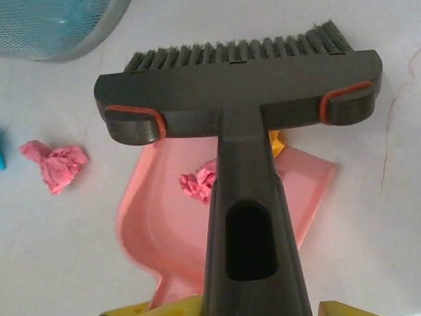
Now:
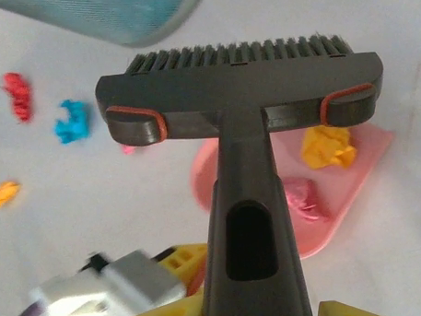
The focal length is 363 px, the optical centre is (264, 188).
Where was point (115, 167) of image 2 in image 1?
[42, 205]
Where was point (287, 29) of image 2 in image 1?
hidden
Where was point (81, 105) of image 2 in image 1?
out of view
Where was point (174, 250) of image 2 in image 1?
out of view
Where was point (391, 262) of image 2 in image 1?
hidden
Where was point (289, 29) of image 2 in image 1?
hidden
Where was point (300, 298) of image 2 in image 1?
on the gripper
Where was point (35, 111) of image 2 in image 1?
out of view
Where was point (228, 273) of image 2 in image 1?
on the gripper
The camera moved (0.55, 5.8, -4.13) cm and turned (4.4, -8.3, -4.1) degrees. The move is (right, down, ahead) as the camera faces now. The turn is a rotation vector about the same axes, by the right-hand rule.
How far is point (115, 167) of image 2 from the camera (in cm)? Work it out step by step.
Match in image 1: (42, 205)
Lens distortion: small
Corrected for the turn = (42, 205) rotated by (-4.4, 8.3, 4.1) degrees = (106, 218)
Shift in y = 218 − 167 = 51 px
Pixels from centre = 218 − 188 = 30 px
Depth = (focal length × move down − pixels from centre × move ahead) ÷ shift = (363 × 5.8 − 30 × (-4.13)) ÷ 51 = (2105.4 − (-123.9)) ÷ 51 = 2229.3 ÷ 51 = 43.7 cm
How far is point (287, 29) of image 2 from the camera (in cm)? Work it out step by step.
Match in image 1: hidden, so can't triangulate
Depth by eye ≈ 31.7 cm
